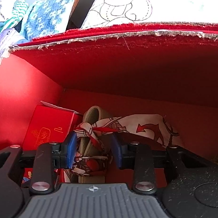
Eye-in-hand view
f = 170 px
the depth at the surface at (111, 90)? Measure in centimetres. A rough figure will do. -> ~24 cm
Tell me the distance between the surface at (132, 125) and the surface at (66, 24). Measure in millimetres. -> ~380 mm
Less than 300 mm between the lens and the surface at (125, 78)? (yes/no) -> Yes
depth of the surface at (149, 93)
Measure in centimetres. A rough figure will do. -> ~21 cm
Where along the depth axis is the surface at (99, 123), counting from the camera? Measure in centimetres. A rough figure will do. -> ~19 cm
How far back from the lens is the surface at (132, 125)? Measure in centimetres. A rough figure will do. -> ~17 cm
